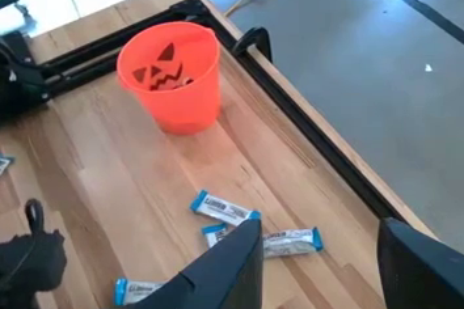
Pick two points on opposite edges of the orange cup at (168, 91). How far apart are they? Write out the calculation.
Real size ≈ 16.8 cm
Endpoints: (168, 22), (168, 131)
Apparent size = 131 - 22 = 109 px
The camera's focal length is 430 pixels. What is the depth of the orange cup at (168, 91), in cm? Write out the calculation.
Depth = focal length * real size / apparent size = 430 * 16.8 / 109 = 66.3 cm
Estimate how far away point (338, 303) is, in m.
0.52
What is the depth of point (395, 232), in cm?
9.5
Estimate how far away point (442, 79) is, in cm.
189.3
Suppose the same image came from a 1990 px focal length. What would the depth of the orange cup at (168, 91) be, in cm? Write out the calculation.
Depth = focal length * real size / apparent size = 1990 * 16.8 / 109 = 306.7 cm
